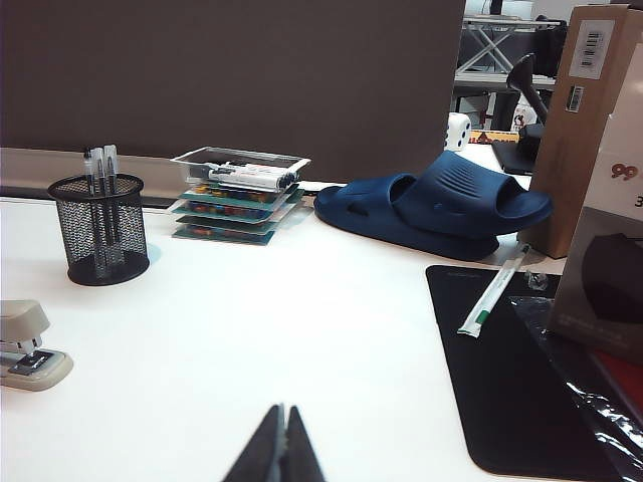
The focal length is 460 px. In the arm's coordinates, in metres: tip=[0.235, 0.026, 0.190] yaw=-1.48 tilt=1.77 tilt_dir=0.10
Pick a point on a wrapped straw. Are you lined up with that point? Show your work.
Wrapped straw: pixel (492, 296)
Where the gripper would land, going straight down: below the picture
Error right in the picture: about 0.178 m
Error up in the picture: about 0.351 m
Picture right, in the arm's axes = (cos(yaw), sin(yaw)) = (cos(-1.48), sin(-1.48)) = (0.091, -0.996)
Picture up, in the arm's axes = (-sin(yaw), cos(yaw)) = (0.996, 0.091)
Move = error right * picture right + error up * picture up = 0.178 * (0.091, -0.996) + 0.351 * (0.996, 0.091) = (0.366, -0.145) m
Target = tip + move = (0.235, 0.026) + (0.366, -0.145) = (0.601, -0.119) m
Distance to move = sqrt(0.366^2 + (-0.145)^2) = 0.394 m
Lined up (within 0.02 m)? 0.394 >= 0.02, so no
